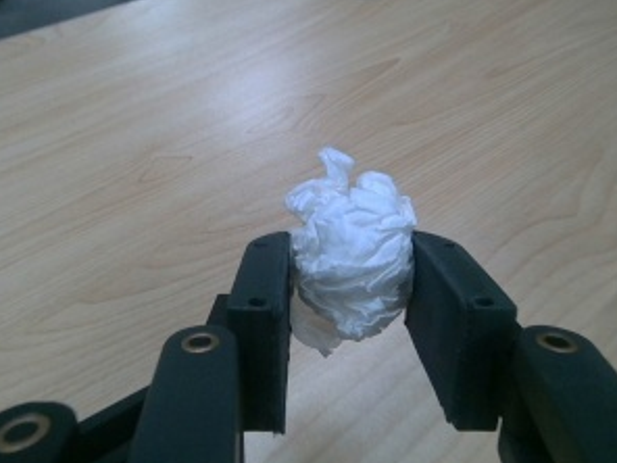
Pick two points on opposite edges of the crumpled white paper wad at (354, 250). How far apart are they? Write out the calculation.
True size ≈ 2.6 cm
Edge pixels: (293, 253), (411, 248)
Size in pixels = √((411 − 293)² + (253 − 248)²) = 118 px
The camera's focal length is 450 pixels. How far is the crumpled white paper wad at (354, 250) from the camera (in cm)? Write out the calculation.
Depth = focal length × true size / size in pixels = 450 × 2.6 / 118 = 9.9 cm
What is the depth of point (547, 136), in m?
0.280
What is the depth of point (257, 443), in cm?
16.5
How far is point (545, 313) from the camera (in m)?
0.202
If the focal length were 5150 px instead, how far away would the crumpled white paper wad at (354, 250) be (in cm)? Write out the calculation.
Depth = focal length × true size / size in pixels = 5150 × 2.6 / 118 = 113.5 cm
